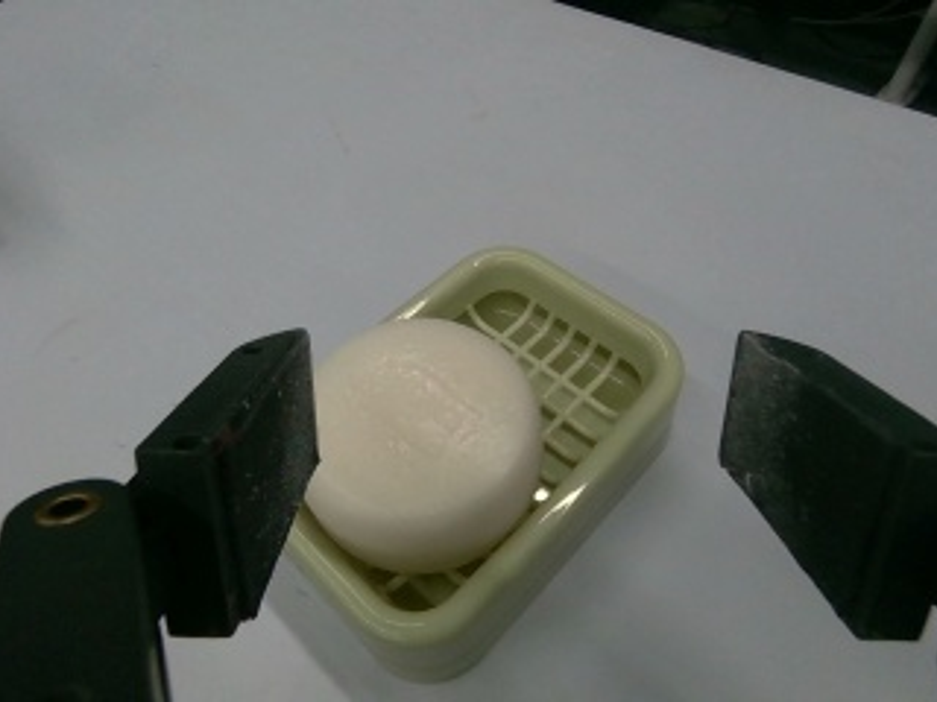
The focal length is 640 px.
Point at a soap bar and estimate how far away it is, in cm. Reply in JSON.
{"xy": [423, 487], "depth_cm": 14.9}
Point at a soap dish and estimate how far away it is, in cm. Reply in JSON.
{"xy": [598, 358], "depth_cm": 21.1}
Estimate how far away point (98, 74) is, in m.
0.381
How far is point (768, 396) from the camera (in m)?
0.090
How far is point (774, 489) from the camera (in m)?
0.089
